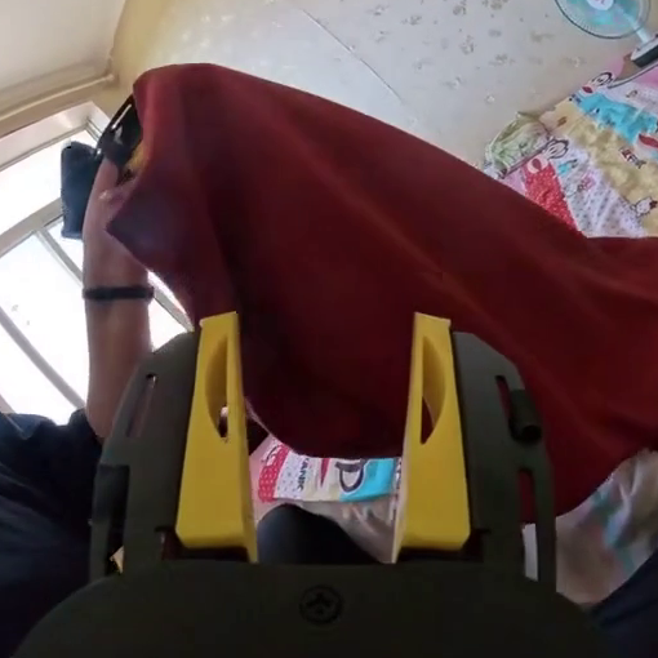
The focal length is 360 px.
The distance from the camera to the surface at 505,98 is 1.46 m.
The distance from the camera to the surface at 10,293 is 1.79 m.
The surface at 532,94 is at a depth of 1.38 m.
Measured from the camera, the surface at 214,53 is 1.93 m away.
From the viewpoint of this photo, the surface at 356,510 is 0.57 m away.
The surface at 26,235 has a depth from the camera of 1.94 m.
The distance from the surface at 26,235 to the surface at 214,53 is 1.81 m.
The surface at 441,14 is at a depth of 1.31 m.
